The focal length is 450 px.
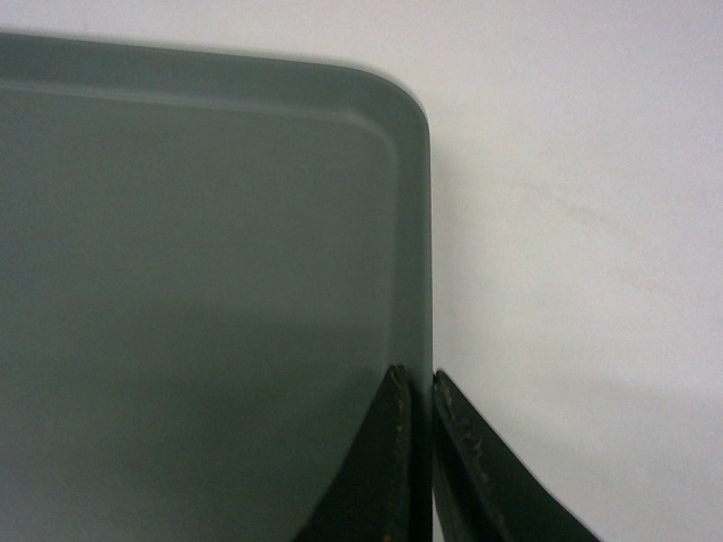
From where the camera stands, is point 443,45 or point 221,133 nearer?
point 221,133

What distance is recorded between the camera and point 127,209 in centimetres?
13.5

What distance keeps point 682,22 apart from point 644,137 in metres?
0.125

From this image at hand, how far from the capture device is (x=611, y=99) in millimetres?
208

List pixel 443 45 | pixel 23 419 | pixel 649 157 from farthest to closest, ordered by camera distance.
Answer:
pixel 443 45 → pixel 649 157 → pixel 23 419

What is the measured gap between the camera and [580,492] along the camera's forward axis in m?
0.109

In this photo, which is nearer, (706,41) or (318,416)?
(318,416)

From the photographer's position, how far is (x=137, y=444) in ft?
0.317

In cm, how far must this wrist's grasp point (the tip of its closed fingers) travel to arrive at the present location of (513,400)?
3.5

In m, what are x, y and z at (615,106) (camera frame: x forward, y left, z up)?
(0.206, -0.112, 0.080)

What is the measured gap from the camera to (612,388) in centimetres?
12.4

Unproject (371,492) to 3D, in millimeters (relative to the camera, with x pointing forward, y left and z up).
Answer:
(64, 0, -30)

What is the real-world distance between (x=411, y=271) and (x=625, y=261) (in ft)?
0.265

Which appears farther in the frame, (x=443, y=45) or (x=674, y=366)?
(x=443, y=45)

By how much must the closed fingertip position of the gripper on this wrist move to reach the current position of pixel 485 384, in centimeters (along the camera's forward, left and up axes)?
(1.9, -2.2, -0.5)

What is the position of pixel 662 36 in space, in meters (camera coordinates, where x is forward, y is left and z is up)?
(0.248, -0.161, 0.135)

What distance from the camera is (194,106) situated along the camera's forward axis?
0.549ft

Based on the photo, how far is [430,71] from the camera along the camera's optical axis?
20.9cm

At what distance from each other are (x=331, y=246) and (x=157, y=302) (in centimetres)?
4.9

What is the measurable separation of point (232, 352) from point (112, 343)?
29mm

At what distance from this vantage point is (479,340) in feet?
0.419

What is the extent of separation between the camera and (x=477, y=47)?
0.738ft

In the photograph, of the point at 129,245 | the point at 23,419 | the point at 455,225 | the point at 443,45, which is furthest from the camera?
the point at 443,45

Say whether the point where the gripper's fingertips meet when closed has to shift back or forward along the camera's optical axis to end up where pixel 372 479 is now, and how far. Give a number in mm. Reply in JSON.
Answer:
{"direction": "back", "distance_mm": 35}

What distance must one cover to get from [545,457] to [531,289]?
0.166 ft

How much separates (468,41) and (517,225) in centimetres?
12.4

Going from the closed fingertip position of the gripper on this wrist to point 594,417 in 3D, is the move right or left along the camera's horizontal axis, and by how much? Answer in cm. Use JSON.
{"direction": "right", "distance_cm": 5.0}
